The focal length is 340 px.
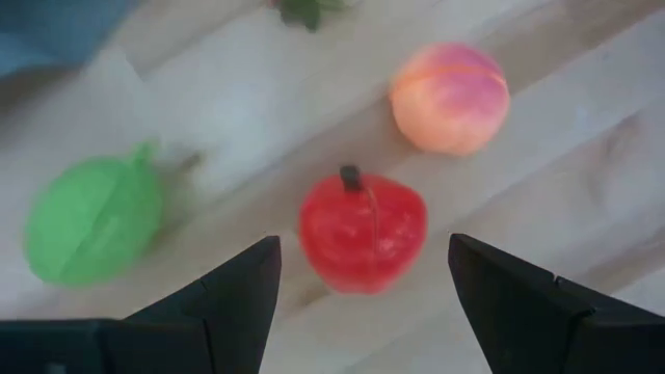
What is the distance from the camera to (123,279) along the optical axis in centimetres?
18.9

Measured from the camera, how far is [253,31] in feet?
0.599

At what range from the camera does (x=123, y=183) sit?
149mm

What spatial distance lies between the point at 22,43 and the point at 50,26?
16 mm

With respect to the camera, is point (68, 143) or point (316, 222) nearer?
point (316, 222)

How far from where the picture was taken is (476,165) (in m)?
0.191

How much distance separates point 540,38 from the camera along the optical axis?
7.38 inches

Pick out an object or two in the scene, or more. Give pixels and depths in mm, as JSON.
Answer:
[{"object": "peach-coloured round toy fruit", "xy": [451, 97], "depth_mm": 147}, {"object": "dark stem", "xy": [351, 179], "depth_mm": 145}]

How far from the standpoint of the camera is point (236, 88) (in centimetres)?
18.4

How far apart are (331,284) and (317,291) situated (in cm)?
3.9

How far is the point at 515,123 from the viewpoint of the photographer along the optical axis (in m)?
0.190

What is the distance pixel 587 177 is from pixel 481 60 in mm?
107

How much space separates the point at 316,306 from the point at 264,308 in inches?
4.41

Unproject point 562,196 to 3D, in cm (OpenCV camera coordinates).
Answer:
(13.2, 0.4, 19.4)

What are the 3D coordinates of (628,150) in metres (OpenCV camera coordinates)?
(0.170, -0.023, 0.193)

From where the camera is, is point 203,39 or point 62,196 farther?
point 203,39

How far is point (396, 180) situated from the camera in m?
0.190
